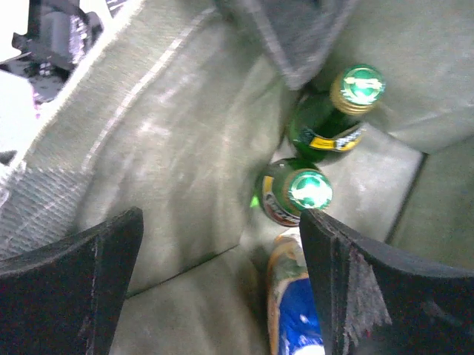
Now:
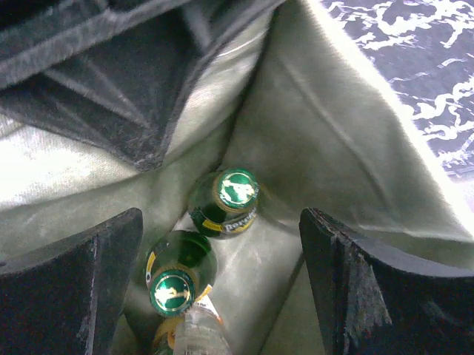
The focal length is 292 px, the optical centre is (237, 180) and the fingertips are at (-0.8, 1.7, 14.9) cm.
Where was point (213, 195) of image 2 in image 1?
[333, 99]
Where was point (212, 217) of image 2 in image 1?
[324, 132]
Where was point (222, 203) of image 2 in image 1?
[346, 102]
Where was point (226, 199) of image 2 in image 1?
[350, 96]
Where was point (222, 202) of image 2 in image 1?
[346, 101]
